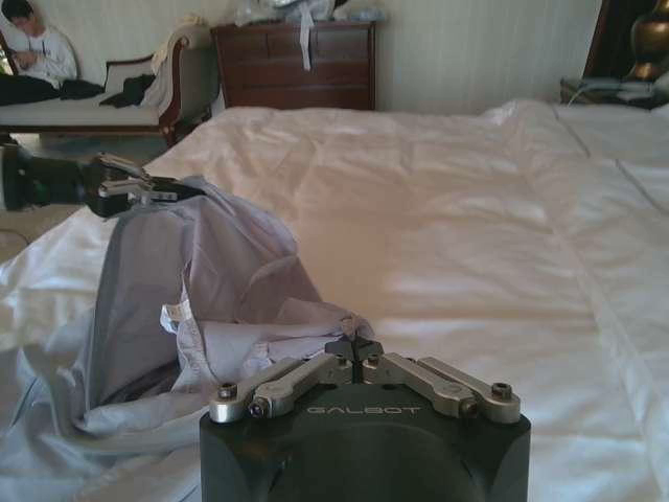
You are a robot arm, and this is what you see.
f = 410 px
- how far away is pixel [353, 100] from the camera in this shot
Use metres.
- roughly 3.01 m
- i need the depth for pixel [43, 66]
Use metres.
- roughly 3.48 m
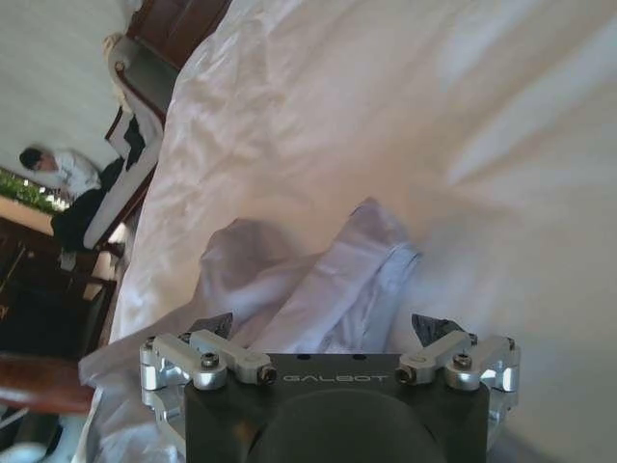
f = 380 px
- how far away is pixel [507, 268] from the camera in this shot
Use metres.
- roughly 0.21 m
- i need the depth for pixel [228, 147]
Use metres.
- roughly 0.62 m
